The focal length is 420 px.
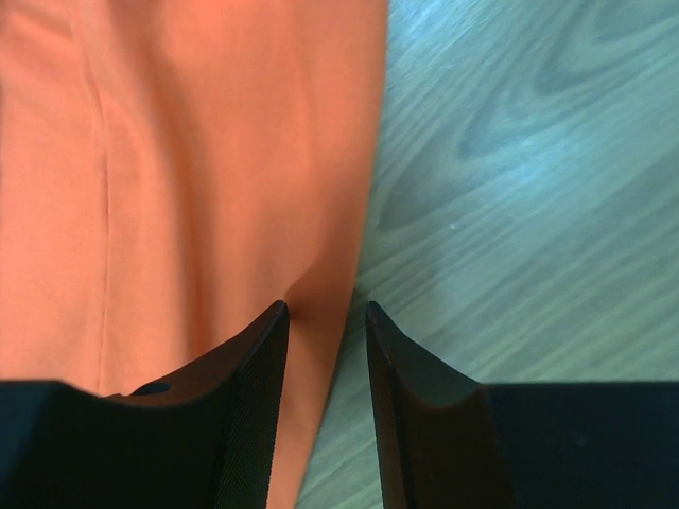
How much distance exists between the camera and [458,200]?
0.140 m

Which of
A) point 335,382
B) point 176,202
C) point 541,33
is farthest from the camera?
point 335,382

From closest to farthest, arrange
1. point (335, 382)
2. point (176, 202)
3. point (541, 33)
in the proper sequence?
point (541, 33), point (176, 202), point (335, 382)

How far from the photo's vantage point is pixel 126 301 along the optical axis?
0.517 feet

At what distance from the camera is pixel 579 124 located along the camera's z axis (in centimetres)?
12.9

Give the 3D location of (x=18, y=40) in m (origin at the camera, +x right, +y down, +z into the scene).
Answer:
(-0.102, -0.069, 0.130)

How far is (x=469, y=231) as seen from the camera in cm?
14.3

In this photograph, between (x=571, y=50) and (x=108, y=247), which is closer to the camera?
(x=571, y=50)

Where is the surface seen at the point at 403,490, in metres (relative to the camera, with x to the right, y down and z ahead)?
(0.010, 0.037, 0.067)

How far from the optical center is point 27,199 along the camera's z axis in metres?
0.147

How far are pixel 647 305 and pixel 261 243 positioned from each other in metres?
0.139

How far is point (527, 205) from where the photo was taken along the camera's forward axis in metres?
0.138

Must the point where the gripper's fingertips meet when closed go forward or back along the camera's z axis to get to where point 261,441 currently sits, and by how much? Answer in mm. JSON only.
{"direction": "back", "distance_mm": 51}

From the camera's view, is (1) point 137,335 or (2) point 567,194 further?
(1) point 137,335

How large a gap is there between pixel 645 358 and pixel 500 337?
0.178 ft

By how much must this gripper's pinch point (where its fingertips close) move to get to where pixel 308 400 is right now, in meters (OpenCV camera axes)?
(-0.007, 0.037, 0.016)

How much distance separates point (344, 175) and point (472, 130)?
43mm

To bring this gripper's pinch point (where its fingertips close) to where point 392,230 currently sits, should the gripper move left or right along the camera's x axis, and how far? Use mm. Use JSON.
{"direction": "right", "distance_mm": 24}

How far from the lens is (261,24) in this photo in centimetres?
12.2

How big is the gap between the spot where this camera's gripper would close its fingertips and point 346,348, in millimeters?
21

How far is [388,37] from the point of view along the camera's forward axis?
0.126 m

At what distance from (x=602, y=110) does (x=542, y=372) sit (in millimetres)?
94

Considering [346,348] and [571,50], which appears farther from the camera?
[346,348]

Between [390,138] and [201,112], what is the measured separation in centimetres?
6.2

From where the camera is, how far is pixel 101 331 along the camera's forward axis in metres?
0.163

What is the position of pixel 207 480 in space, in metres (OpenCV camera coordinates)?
(-0.021, 0.035, 0.064)

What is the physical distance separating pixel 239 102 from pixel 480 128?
0.253ft
